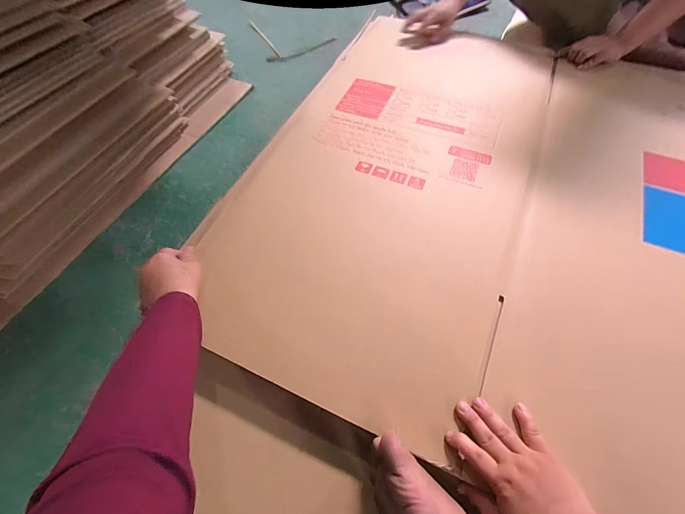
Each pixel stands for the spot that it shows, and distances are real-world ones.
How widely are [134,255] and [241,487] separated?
0.441 m

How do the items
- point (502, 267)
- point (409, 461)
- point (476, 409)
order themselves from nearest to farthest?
1. point (409, 461)
2. point (476, 409)
3. point (502, 267)

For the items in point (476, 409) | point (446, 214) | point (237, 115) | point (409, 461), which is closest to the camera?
point (409, 461)

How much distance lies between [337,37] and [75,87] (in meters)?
0.722

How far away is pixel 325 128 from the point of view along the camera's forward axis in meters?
0.639

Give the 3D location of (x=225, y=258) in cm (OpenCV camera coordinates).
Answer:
(-17.8, 0.2, 48.5)

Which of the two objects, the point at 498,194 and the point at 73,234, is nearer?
the point at 498,194

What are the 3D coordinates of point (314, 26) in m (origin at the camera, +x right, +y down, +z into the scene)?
(-0.090, -0.735, 1.017)

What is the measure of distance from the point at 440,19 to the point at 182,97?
64.5cm

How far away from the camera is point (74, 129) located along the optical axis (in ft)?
1.990

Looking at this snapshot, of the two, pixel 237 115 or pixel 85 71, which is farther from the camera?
pixel 237 115

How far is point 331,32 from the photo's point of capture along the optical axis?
0.997m

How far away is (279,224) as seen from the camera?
524 millimetres

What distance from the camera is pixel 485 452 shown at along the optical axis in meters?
0.355

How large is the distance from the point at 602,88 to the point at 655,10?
21.7cm

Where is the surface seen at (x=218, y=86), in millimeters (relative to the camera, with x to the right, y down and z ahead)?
(-328, -453, 846)

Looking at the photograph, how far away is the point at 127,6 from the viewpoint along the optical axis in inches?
24.86

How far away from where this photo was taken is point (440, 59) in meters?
0.736

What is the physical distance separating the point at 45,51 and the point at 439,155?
69.7 centimetres

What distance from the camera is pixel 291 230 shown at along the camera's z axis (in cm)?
52.2

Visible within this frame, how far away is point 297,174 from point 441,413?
43.8 centimetres

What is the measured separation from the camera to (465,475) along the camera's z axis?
14.43 inches

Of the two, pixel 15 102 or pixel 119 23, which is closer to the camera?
pixel 15 102
